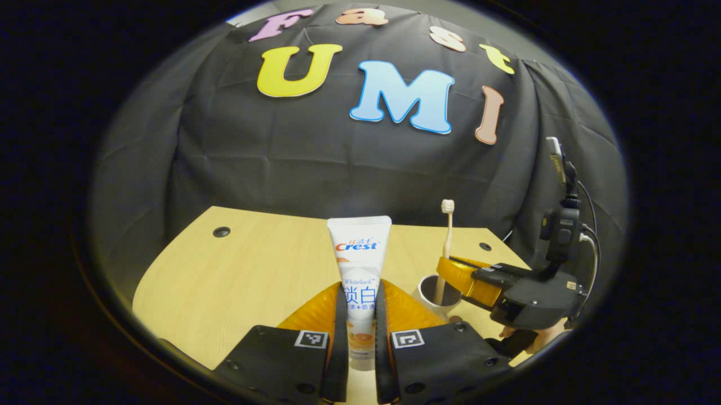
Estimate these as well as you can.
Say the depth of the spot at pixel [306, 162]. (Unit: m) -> It's 0.693 metres away.
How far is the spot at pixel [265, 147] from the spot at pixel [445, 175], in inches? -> Looks like 31.9 inches.
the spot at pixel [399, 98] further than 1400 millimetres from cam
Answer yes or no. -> No
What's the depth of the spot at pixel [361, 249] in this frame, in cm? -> It's roughly 11.0 centimetres from the lens.
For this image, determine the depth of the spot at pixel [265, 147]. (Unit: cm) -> The spot at pixel [265, 147] sits about 64.2 centimetres away.
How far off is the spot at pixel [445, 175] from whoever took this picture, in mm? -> 748 millimetres, roughly.
